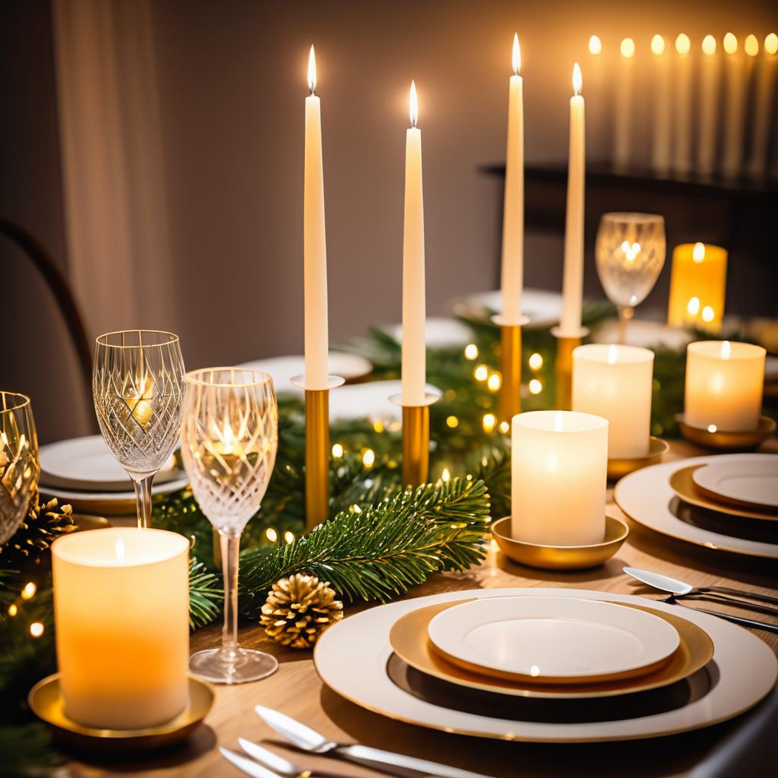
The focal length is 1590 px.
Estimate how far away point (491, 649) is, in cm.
109.3
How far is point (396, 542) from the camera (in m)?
1.279
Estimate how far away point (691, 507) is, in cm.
145.7
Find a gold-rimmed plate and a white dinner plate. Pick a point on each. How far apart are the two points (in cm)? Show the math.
Gold-rimmed plate: at (447, 672), depth ≈ 106.0 cm
White dinner plate: at (553, 639), depth ≈ 111.1 cm
Difference across the image ≈ 7.7 cm
Depth difference = 111.1 - 106.0 = 5.1 cm
Distance = √(difference across the image² + depth difference²) = √(7.7² + 5.1²) = 9.2 cm
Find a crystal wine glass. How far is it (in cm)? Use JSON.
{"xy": [230, 488], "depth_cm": 109.4}
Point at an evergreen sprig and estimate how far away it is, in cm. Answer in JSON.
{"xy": [380, 544], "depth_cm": 127.6}
